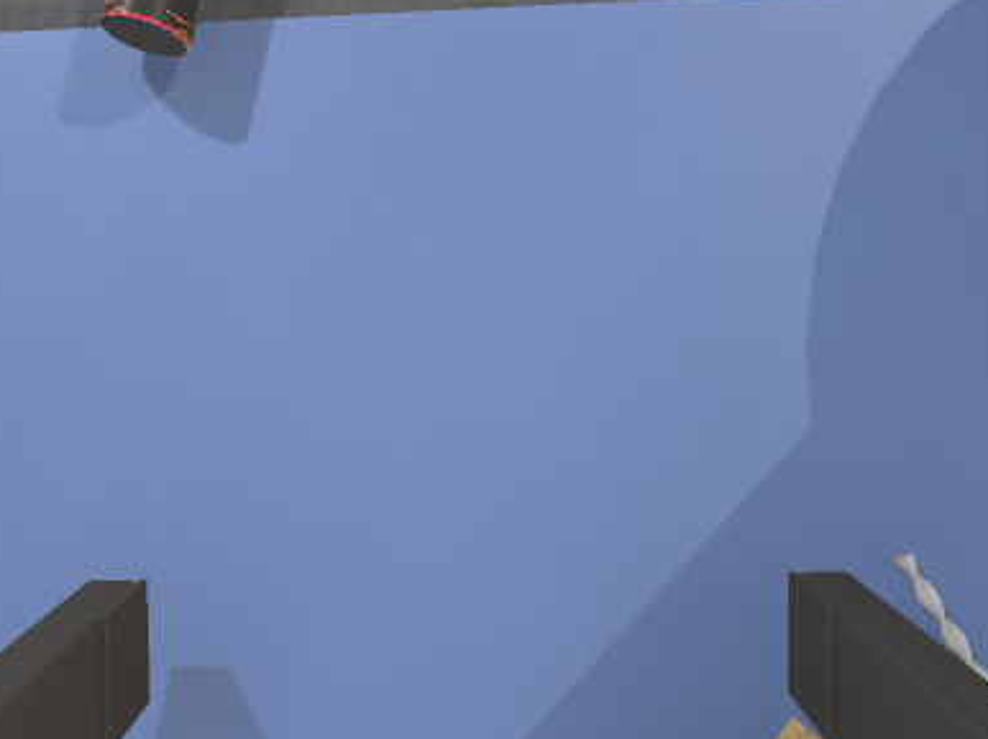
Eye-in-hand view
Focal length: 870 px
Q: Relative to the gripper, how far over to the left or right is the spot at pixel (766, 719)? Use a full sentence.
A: To be in line with the spot at pixel (766, 719), the fingertips should slide 1.8 inches right.
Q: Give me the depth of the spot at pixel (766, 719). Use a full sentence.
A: The depth at the spot at pixel (766, 719) is 5.4 inches.
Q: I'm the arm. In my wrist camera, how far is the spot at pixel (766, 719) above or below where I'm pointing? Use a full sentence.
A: According to the wrist camera, the spot at pixel (766, 719) sits relative to the claw's center line at 0.6 inches down.
